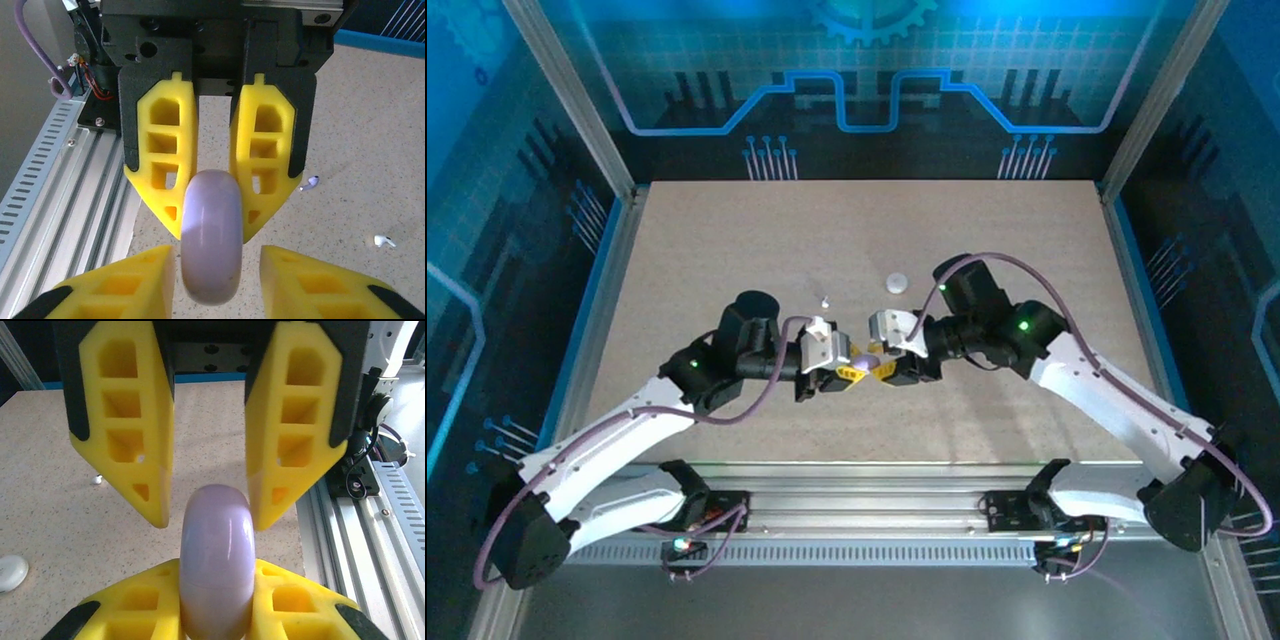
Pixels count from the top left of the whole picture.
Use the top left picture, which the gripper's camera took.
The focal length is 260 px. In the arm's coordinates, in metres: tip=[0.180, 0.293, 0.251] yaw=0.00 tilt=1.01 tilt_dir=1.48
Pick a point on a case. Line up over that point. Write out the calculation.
Case: at (210, 240)
Where the gripper would land: (217, 258)
Error right in the picture ≈ -0.004 m
Error up in the picture ≈ 0.002 m
Picture right, in the arm's axes = (cos(yaw), sin(yaw)) = (cos(0.00), sin(0.00)) = (1.000, 0.000)
Picture up, in the arm's axes = (-sin(yaw), cos(yaw)) = (0.000, 1.000)
Move = error right × picture right + error up × picture up = -0.004 × (1.000, 0.000) + 0.002 × (0.000, 1.000) = (-0.004, 0.002) m
Target = tip + move = (0.180, 0.293) + (-0.004, 0.002) = (0.176, 0.295) m
Distance to move = √((-0.004)² + 0.002²) = 0.004 m
Lined up to begin with (within 0.02 m)? 0.004 < 0.02, so yes
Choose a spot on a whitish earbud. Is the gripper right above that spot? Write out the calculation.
Whitish earbud: at (382, 241)
Where the gripper would land: (217, 258)
Error right in the picture ≈ 0.262 m
Error up in the picture ≈ 0.071 m
Picture right, in the arm's axes = (cos(yaw), sin(yaw)) = (cos(0.00), sin(0.00)) = (1.000, 0.000)
Picture up, in the arm's axes = (-sin(yaw), cos(yaw)) = (0.000, 1.000)
Move = error right × picture right + error up × picture up = 0.262 × (1.000, 0.000) + 0.071 × (0.000, 1.000) = (0.262, 0.071) m
Target = tip + move = (0.180, 0.293) + (0.262, 0.071) = (0.442, 0.364) m
Distance to move = √(0.262² + 0.071²) = 0.271 m
Lined up (within 0.02 m)? 0.271 ≥ 0.02, so no
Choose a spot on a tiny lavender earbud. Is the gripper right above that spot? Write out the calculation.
Tiny lavender earbud: at (310, 182)
Where the gripper would land: (217, 258)
Error right in the picture ≈ 0.176 m
Error up in the picture ≈ 0.158 m
Picture right, in the arm's axes = (cos(yaw), sin(yaw)) = (cos(0.00), sin(0.00)) = (1.000, 0.000)
Picture up, in the arm's axes = (-sin(yaw), cos(yaw)) = (0.000, 1.000)
Move = error right × picture right + error up × picture up = 0.176 × (1.000, 0.000) + 0.158 × (0.000, 1.000) = (0.176, 0.158) m
Target = tip + move = (0.180, 0.293) + (0.176, 0.158) = (0.356, 0.451) m
Distance to move = √(0.176² + 0.158²) = 0.237 m
Lined up (within 0.02 m)? 0.237 ≥ 0.02, so no
